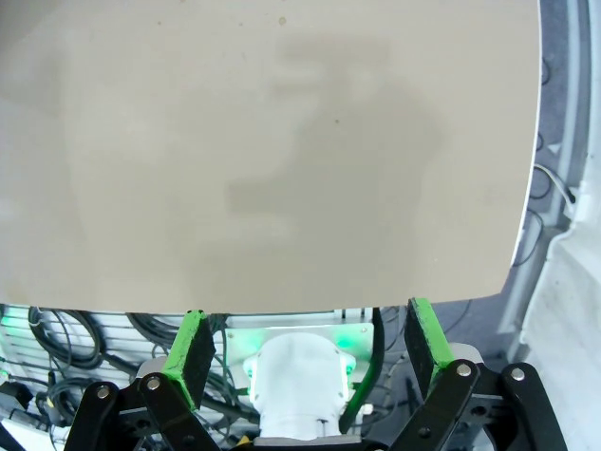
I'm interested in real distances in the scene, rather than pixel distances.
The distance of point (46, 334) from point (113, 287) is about 43 centimetres.
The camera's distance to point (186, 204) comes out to 29 centimetres.
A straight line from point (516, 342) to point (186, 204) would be 186 centimetres long.
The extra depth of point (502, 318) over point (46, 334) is 95 centimetres.
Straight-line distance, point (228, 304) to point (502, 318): 166 centimetres.
